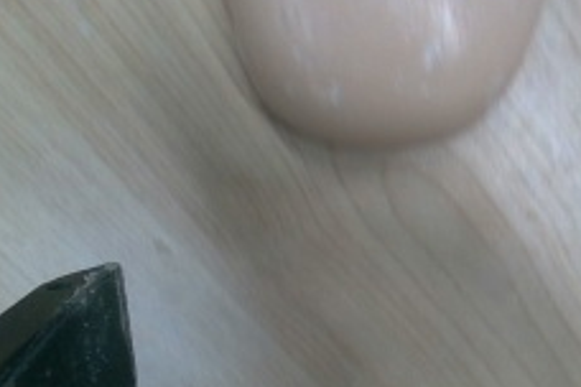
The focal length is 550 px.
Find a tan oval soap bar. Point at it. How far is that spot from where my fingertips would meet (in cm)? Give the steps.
Where the fingertips would meet: at (396, 312), depth ~ 11.2 cm
Tan oval soap bar: at (383, 47), depth ~ 11.5 cm
Ahead = object depth - fingertip depth = 11.5 - 11.2 = 0.3 cm
Right of the fingertips ~ -0.2 cm
Down from the fingertips ~ -5.5 cm
Distance = sqrt(ahead**2 + right**2 + down**2) = sqrt(0.3**2 + (-0.2)**2 + (-5.5)**2) = 5.5 cm
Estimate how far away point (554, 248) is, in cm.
13.0
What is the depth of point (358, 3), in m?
0.112
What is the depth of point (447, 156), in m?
0.123
